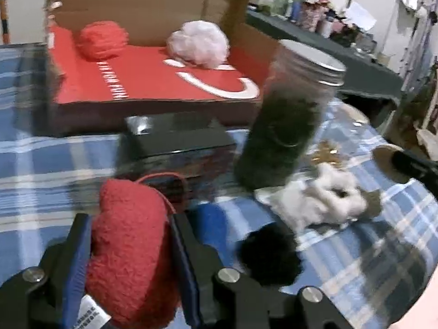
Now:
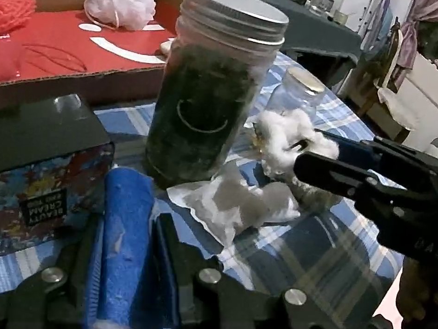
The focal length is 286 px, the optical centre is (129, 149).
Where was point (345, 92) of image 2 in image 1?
[387, 135]
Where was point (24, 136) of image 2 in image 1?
[180, 133]
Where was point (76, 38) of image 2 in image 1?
[165, 71]
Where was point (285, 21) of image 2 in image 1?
[344, 68]
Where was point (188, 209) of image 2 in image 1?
[269, 205]
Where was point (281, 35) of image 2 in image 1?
[341, 79]
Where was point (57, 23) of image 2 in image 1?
[144, 57]
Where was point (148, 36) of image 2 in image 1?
[221, 74]
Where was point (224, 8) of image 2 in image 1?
[306, 60]
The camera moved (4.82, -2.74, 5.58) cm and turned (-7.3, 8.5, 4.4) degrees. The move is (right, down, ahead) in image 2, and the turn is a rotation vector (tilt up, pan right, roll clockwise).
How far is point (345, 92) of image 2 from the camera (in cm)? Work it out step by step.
Same point in image 1: (387, 135)
Lens distortion: too large to triangulate
Depth: about 208.5 cm
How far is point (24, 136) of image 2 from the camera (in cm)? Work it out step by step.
Same point in image 1: (180, 133)
Lens distortion: too large to triangulate
Depth: about 11.5 cm
